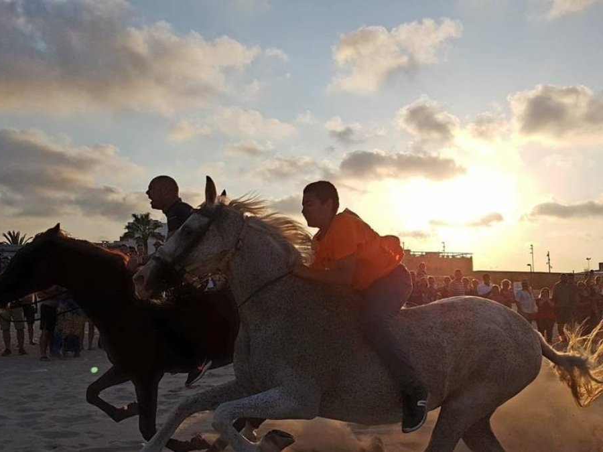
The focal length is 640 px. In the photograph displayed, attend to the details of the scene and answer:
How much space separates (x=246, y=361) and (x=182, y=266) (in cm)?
77

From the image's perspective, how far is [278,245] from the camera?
14.7ft

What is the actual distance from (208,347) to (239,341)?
1.76 m

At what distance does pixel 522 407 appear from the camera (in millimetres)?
7369

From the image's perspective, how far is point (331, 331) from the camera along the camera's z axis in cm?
436

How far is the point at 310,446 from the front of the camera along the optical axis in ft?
19.8

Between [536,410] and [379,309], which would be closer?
[379,309]

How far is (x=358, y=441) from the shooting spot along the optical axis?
6401 mm

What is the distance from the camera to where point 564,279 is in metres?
16.7

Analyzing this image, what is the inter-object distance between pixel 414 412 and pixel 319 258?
1.22 metres

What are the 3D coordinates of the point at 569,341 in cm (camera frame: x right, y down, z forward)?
(244, 105, 586)

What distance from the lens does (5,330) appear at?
14.7 m

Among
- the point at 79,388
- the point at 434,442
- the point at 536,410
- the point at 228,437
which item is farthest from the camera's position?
the point at 79,388

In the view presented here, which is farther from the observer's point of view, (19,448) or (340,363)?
(19,448)

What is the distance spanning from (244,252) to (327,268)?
23.4 inches

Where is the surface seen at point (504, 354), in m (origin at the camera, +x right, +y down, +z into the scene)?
(1.55, 0.98, 4.90)

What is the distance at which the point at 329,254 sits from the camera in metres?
4.46

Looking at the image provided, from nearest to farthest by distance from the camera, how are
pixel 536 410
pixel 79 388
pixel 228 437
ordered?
pixel 228 437 < pixel 536 410 < pixel 79 388

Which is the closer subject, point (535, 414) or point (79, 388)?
point (535, 414)

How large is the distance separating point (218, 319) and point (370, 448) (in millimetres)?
1886

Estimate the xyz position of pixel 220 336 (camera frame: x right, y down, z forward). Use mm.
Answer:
(-776, 1063, 6176)

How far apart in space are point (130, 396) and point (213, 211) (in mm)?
6053

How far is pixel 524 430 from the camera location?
6852 mm
